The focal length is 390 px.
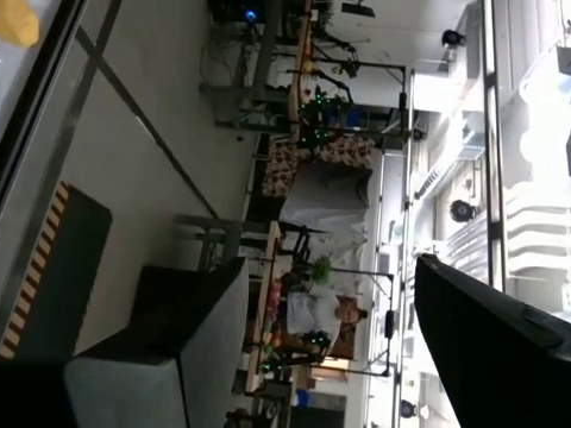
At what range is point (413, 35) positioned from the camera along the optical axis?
478.6cm

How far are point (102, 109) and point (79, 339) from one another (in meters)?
1.198

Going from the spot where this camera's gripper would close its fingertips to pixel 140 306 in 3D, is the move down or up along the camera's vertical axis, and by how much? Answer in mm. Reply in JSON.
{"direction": "down", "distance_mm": 585}

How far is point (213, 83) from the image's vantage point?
11.616 feet

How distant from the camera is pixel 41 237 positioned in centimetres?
170.4

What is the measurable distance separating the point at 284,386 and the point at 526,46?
359.3 centimetres

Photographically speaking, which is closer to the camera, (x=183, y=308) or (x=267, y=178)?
(x=183, y=308)

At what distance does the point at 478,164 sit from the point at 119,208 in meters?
3.589

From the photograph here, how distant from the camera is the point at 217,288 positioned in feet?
0.276

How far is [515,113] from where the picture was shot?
9.604 ft

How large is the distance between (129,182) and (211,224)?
866 mm

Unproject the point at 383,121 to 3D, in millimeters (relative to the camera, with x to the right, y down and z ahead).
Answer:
(1193, -1117, 4612)

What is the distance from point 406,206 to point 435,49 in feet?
7.089

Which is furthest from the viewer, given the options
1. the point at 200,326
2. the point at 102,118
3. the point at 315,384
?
the point at 315,384

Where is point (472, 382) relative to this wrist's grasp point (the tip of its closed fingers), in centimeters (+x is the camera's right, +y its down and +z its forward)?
(2.2, 1.6, -3.3)

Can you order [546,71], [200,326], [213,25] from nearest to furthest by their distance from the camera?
[200,326]
[546,71]
[213,25]

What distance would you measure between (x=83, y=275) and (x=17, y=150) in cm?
175.4

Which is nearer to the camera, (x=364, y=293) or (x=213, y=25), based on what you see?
(x=213, y=25)

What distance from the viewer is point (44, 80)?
49.5cm

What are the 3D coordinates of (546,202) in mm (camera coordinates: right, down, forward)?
(1879, -81, 2665)

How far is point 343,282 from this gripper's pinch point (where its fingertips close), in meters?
4.172

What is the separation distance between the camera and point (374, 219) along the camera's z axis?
185.46 inches

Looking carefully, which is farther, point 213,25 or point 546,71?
point 213,25

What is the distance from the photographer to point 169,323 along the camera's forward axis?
0.224ft

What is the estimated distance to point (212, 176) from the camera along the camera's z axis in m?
3.851

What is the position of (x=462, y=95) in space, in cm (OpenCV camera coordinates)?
(212.9, -142.5, 451.3)

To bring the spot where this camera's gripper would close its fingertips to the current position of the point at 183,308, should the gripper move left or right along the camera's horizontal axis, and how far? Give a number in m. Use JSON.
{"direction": "left", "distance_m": 0.035}
